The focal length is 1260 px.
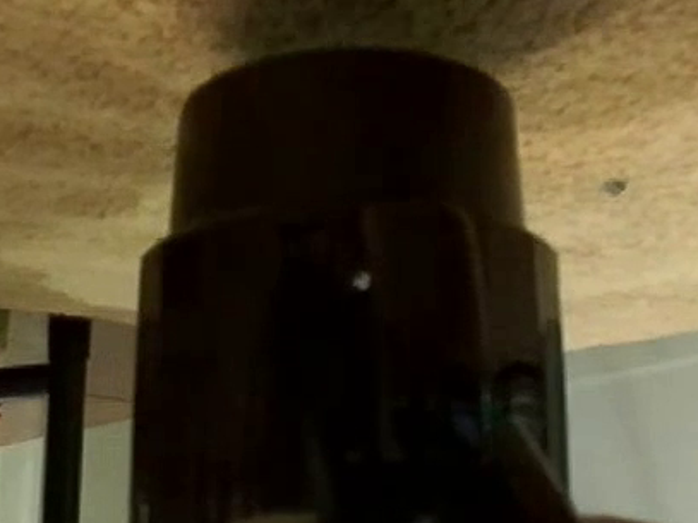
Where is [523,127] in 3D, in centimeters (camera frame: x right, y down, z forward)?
(3.6, -2.8, 27.6)

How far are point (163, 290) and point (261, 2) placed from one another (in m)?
0.060

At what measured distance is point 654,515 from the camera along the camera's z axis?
2.642m

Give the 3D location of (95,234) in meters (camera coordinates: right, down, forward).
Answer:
(-0.070, -0.008, 0.341)

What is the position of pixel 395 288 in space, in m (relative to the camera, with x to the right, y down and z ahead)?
(0.006, 0.004, 0.165)

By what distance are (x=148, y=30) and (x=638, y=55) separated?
0.294ft

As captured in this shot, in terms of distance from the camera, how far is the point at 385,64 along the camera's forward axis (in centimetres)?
18.8

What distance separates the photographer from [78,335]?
46.9 cm

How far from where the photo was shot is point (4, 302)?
0.412 metres

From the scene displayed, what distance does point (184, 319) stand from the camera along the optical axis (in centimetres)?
18.0

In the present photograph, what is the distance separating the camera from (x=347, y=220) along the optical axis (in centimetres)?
17.1

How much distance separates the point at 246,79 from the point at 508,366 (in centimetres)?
5.8

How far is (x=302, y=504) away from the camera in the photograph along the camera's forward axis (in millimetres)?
164

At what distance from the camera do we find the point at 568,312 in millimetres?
428

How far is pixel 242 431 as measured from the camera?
0.555 feet
